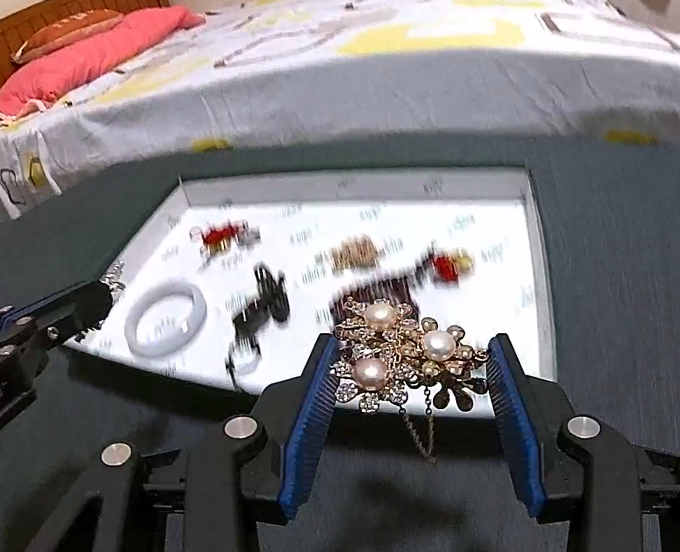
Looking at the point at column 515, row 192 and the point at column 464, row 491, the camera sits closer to the point at column 464, row 491.
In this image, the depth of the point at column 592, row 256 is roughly 26.5 centimeters.
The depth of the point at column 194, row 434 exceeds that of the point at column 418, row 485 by 4.5 centimeters.
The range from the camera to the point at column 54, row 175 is 76.3 centimeters.
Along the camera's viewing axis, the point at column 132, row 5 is 166.8 centimeters out.
